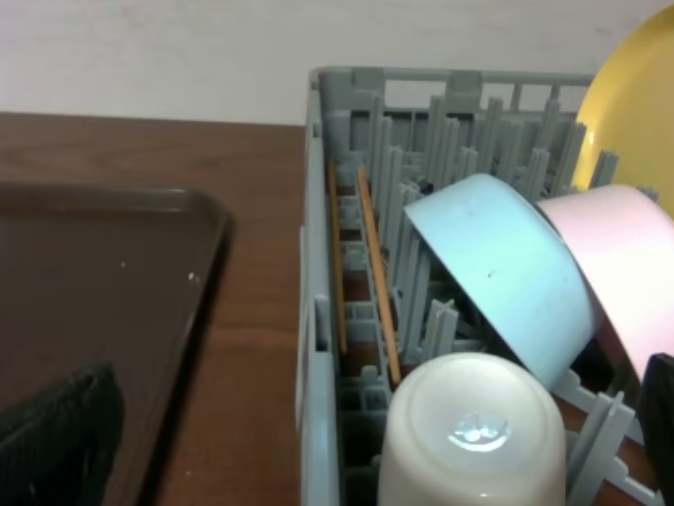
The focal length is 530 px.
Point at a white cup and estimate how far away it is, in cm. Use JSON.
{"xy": [474, 446], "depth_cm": 15.9}
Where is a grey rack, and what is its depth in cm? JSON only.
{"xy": [480, 136], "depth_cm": 50.4}
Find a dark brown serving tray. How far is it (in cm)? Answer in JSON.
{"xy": [31, 280], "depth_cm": 35.2}
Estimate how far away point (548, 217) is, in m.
0.25
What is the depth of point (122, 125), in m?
0.57
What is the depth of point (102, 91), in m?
0.57
